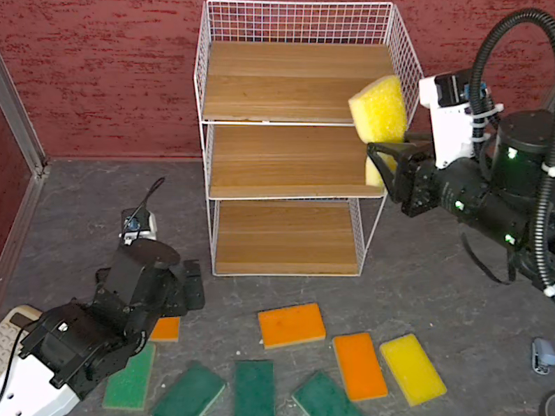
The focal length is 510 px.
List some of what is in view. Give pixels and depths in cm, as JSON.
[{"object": "dark green sponge upright", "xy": [254, 380], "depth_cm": 88.6}]
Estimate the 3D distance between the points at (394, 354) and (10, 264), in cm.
81.4
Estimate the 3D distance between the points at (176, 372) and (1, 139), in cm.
65.6
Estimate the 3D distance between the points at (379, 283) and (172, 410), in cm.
47.0
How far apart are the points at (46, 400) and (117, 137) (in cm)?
88.0
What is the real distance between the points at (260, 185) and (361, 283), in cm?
32.7
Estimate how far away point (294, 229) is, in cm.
108.6
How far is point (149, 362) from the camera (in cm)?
91.0
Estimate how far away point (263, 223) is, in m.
1.109
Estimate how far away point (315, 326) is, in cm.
94.6
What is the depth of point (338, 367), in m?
0.908
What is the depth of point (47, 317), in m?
0.503
